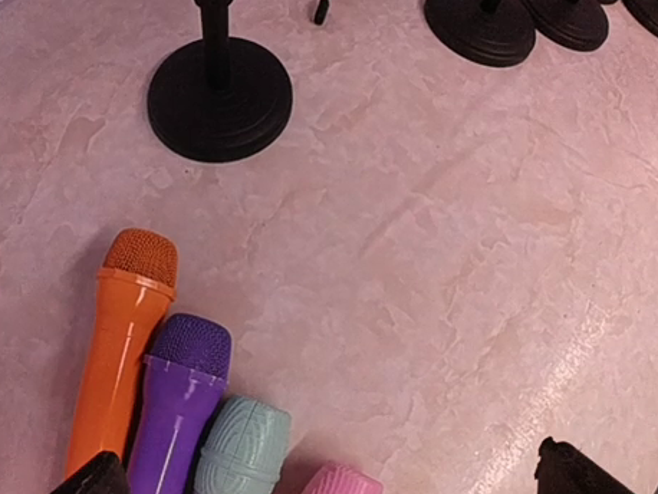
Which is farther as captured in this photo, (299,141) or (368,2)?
(368,2)

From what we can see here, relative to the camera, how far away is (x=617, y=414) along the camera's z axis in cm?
32.4

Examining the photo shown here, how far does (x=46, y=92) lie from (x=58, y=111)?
25 millimetres

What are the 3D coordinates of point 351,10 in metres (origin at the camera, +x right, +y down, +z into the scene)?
(0.020, -0.212, 0.423)

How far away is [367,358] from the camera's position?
0.317 metres

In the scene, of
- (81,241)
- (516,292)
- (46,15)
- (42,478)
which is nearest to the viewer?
(42,478)

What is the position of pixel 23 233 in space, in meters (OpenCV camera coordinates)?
(-0.213, -0.008, 0.311)

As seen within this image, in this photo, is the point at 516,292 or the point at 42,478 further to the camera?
the point at 516,292

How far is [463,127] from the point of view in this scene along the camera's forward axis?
393 millimetres

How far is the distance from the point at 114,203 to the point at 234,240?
9.0cm

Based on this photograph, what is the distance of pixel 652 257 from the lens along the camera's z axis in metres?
0.377

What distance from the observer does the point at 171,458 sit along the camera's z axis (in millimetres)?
244

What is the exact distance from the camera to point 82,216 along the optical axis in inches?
12.70

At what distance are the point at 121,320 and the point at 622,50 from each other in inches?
21.77

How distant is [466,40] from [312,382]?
0.314 metres

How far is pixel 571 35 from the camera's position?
442 millimetres

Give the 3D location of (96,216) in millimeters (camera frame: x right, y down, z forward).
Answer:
(-159, -20, 324)

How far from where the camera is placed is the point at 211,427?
0.871 feet

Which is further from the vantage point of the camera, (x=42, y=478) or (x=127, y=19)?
(x=127, y=19)

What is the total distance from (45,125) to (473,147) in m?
0.337

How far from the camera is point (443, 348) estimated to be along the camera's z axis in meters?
0.326

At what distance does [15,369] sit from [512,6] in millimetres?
520

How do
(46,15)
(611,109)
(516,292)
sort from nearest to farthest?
(516,292) < (46,15) < (611,109)
